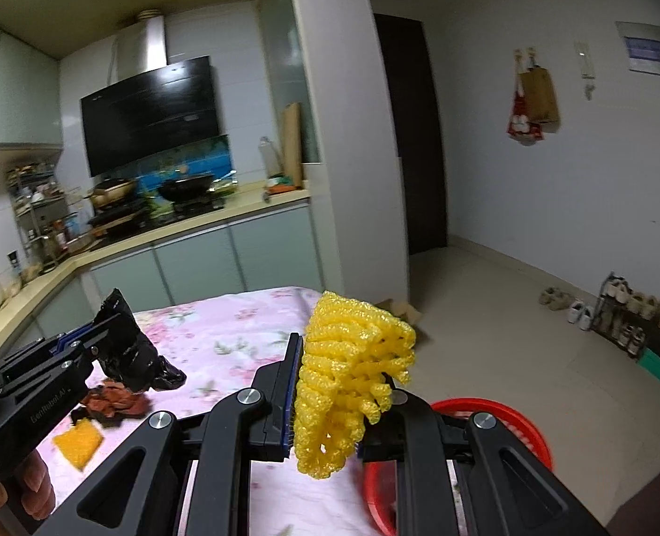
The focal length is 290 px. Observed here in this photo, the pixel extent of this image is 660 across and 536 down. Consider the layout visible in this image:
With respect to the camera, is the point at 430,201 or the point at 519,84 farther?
the point at 430,201

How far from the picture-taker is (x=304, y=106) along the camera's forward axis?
3.438 ft

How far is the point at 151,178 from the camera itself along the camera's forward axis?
4.750ft

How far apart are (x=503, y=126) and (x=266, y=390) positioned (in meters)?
2.133

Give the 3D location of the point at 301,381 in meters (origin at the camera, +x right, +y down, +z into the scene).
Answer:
(-0.008, 0.034, 0.081)

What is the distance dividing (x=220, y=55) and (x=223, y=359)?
1778 mm

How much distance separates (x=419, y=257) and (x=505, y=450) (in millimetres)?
2341

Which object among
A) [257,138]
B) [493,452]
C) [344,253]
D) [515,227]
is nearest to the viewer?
[493,452]

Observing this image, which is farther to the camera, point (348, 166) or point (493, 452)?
point (348, 166)

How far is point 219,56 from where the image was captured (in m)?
1.321

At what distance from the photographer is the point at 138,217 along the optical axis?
1.273 metres

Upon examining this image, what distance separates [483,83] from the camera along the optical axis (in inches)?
59.16

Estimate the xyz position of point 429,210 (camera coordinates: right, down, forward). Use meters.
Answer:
(0.831, -0.482, 2.293)

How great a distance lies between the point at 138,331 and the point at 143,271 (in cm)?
118.8

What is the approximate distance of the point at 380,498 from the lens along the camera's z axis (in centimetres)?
21.1

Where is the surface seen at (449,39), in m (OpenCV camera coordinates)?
(0.931, -1.760, 1.548)

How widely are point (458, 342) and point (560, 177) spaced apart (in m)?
1.196

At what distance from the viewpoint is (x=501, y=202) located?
1805 millimetres

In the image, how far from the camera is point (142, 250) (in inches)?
42.79

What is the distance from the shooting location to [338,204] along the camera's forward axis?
3.506 ft

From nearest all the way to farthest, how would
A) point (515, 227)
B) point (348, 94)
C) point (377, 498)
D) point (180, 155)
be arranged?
point (377, 498)
point (348, 94)
point (180, 155)
point (515, 227)

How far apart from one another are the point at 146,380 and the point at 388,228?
1113 mm

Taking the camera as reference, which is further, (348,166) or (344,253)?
(344,253)
